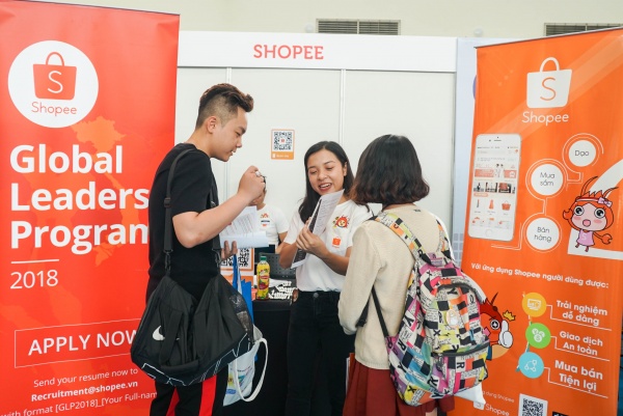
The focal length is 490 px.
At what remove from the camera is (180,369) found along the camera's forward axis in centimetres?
136

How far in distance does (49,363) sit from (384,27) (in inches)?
205

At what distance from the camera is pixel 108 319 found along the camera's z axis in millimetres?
2154

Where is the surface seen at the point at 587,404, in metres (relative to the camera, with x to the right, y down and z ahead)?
(1.21, 0.86, 2.18)

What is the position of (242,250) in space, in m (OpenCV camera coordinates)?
(-0.40, 0.25, 2.87)

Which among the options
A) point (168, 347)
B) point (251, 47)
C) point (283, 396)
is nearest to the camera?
point (168, 347)

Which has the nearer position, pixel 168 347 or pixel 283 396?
pixel 168 347

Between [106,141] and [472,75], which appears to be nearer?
[106,141]

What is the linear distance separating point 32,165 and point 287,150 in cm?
255

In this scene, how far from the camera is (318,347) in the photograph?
7.23 ft

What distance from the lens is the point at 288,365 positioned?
226 centimetres

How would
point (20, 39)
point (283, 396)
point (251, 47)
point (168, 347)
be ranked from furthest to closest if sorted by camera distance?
point (251, 47) > point (283, 396) > point (20, 39) > point (168, 347)

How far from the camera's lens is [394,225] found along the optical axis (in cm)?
152

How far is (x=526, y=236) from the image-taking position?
7.75 feet

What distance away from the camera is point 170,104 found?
222cm

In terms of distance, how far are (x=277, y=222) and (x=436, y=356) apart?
2961mm

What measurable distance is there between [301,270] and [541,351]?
1189 mm

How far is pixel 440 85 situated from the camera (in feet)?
13.9

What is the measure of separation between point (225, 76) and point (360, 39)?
1.18 meters

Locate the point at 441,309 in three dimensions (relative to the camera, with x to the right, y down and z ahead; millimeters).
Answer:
(384, 300, 1458)

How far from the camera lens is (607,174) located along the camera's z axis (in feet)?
6.96

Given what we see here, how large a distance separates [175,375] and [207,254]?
353 millimetres

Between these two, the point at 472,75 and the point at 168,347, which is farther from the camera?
the point at 472,75
